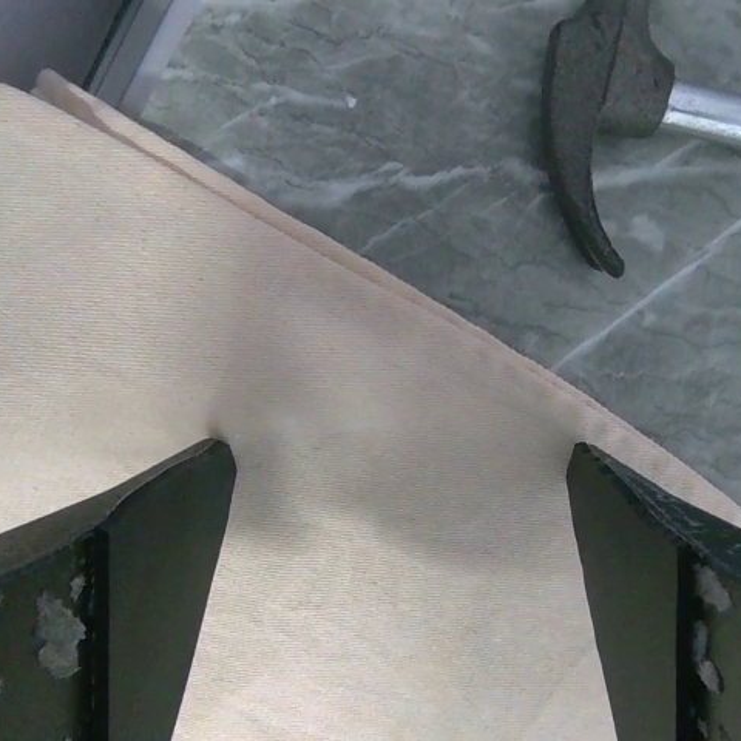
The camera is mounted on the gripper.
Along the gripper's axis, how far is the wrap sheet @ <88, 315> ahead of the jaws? 0.7 in
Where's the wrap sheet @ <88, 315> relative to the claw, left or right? left
